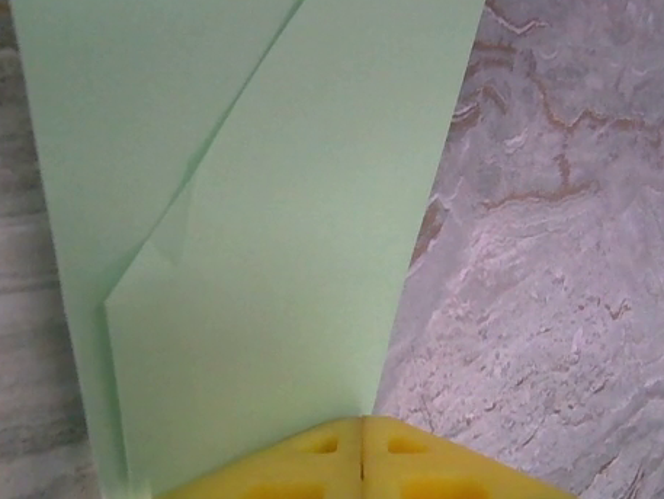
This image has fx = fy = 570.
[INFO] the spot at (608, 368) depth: 158 mm
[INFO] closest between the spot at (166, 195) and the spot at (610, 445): the spot at (166, 195)
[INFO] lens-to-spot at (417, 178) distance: 98 mm
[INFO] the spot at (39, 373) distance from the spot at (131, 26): 40 mm
